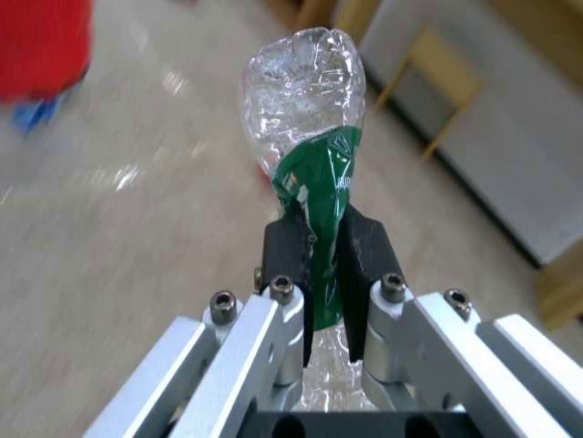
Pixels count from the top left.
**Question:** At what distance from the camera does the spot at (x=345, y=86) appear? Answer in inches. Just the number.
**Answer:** 4.6

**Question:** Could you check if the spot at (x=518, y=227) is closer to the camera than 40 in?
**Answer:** No

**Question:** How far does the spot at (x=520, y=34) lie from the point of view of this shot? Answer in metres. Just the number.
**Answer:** 1.413

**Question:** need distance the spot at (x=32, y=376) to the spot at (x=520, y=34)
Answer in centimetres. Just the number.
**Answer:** 192.7

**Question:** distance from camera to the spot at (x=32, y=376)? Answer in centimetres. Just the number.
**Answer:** 35.0

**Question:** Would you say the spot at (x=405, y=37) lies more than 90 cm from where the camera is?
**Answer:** Yes

